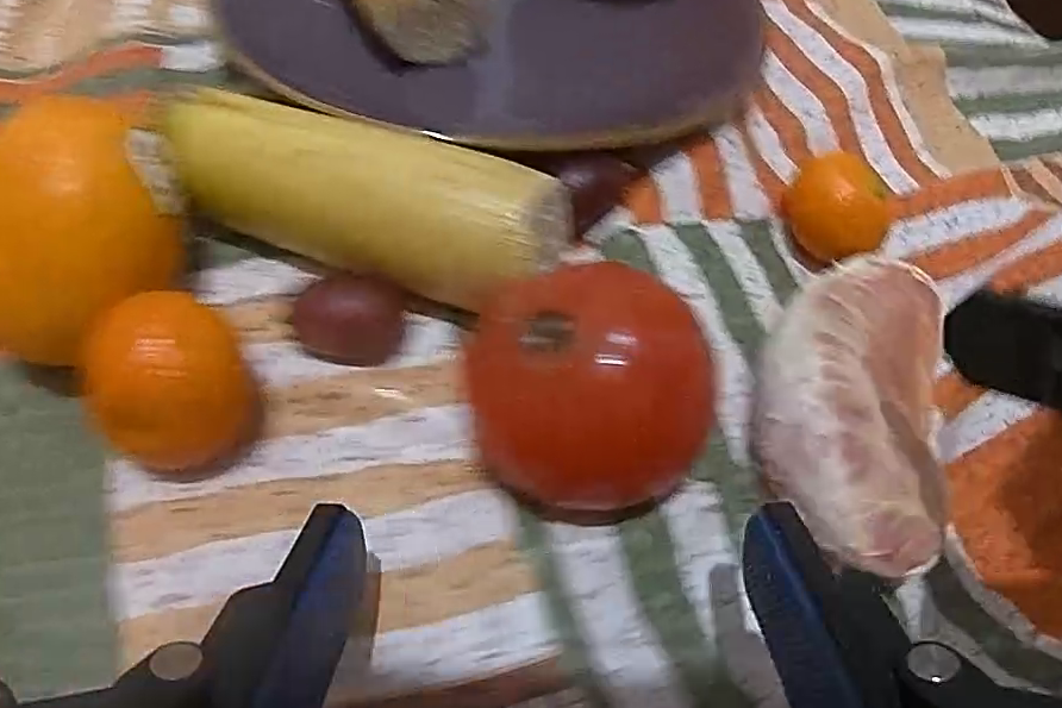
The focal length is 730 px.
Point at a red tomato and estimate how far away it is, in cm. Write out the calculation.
Location: (586, 365)
Edge pixels: (572, 265), (610, 512)
Size in the image = sqrt((610 - 572)^2 + (512 - 265)^2) = 250 px
Actual size ≈ 4.6 cm
Depth = focal length * actual size / size in the image = 730 * 4.6 / 250 = 13.4 cm
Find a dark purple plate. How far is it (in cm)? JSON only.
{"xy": [586, 66], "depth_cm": 22.8}
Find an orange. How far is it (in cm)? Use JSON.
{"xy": [69, 205], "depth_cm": 12.6}
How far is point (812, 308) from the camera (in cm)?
16.0
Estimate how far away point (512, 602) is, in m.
0.133
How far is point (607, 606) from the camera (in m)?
0.134
